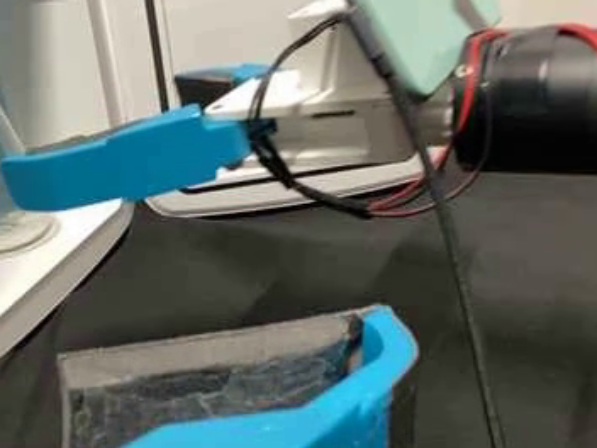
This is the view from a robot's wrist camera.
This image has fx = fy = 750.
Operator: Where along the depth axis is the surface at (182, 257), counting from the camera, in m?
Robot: Estimated at 0.555 metres.
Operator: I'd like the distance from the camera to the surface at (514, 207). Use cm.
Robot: The depth is 60.2 centimetres.
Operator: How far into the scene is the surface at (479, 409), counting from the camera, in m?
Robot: 0.373 metres.
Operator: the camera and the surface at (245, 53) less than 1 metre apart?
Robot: yes
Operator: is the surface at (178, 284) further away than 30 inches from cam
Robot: no
